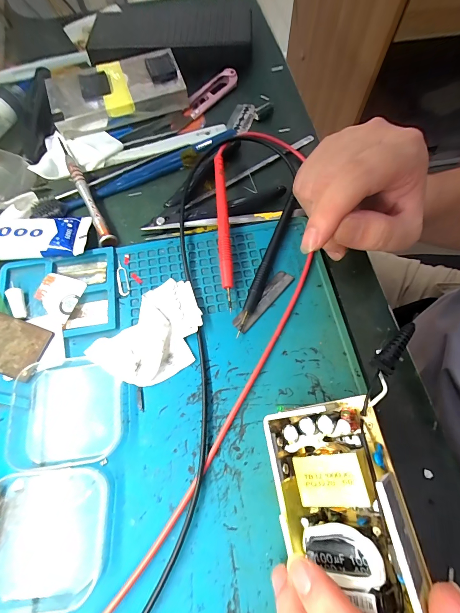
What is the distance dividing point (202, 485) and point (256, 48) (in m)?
0.421

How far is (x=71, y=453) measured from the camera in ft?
0.596

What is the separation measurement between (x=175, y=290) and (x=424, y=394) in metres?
0.184

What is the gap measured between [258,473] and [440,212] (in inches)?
10.38

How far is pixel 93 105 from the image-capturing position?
270mm

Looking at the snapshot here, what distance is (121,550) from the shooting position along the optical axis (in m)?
0.166

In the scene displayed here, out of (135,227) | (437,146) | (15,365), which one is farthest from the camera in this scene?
(437,146)

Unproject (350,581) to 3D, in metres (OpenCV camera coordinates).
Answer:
(0.055, 0.126, 0.135)

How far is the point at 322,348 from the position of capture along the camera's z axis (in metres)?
0.204

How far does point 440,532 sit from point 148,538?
16.5 cm

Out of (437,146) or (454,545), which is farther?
(437,146)

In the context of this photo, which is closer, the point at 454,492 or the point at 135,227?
the point at 454,492

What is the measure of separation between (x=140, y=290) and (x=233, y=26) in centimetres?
29.1

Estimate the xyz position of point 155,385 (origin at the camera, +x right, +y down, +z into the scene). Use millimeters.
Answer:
(-50, 53, 198)

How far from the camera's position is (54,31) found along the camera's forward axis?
345 mm

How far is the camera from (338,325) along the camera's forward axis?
20.9 centimetres

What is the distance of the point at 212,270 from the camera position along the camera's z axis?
230 mm

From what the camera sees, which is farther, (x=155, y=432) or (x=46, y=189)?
(x=46, y=189)

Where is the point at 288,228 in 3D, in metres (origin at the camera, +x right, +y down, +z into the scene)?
(0.047, -0.064, 0.239)

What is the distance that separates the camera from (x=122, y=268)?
0.231 m

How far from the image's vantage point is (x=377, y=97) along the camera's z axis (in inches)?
35.84

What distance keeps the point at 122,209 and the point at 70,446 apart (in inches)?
7.35

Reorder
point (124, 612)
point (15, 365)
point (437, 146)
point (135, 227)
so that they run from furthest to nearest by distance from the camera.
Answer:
point (437, 146)
point (135, 227)
point (15, 365)
point (124, 612)
